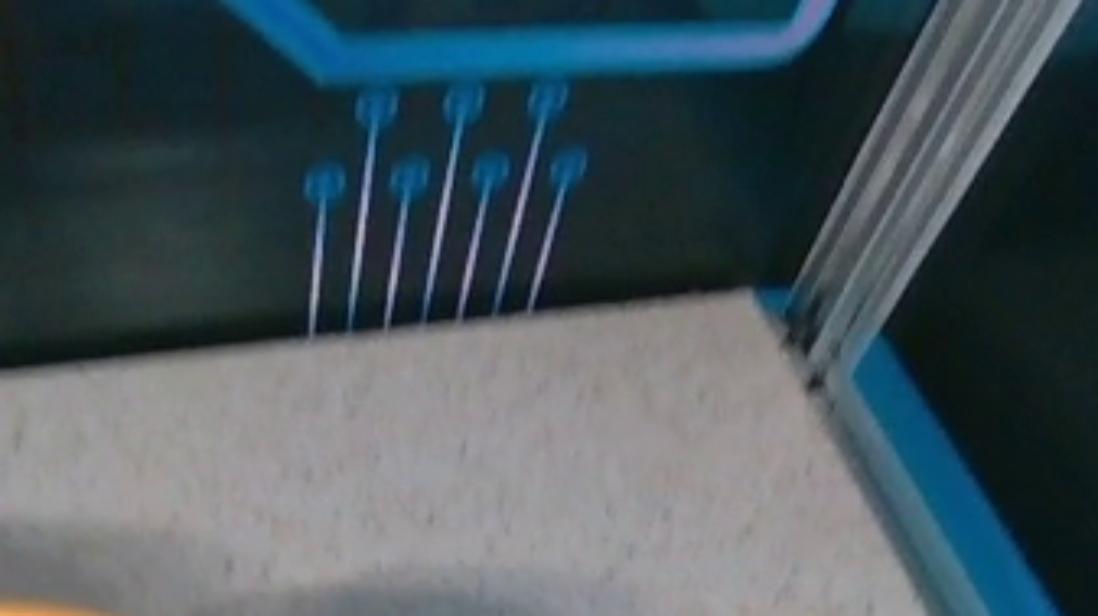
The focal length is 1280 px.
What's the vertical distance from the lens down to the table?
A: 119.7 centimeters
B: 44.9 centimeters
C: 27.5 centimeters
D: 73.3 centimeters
B
